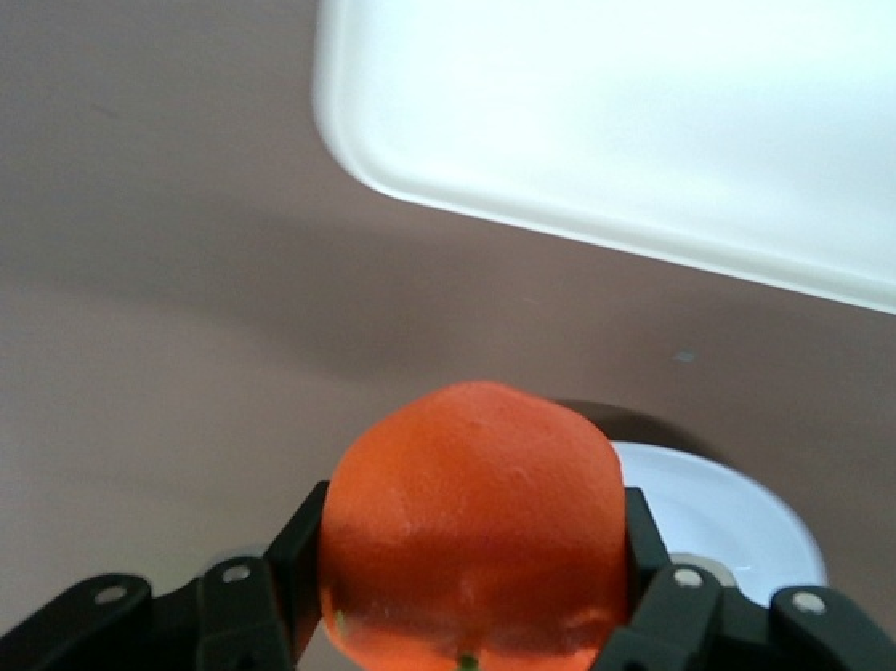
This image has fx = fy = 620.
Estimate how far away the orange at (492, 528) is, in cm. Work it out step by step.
True size ≈ 6.3 cm
Opposite edges: (321, 528), (624, 528)
Size in the image = 624 - 321 = 303 px
Depth = focal length · true size / size in the image = 620 · 6.3 / 303 = 12.9 cm
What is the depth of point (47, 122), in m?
0.253
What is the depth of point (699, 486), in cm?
28.2
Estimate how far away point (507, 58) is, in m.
0.230
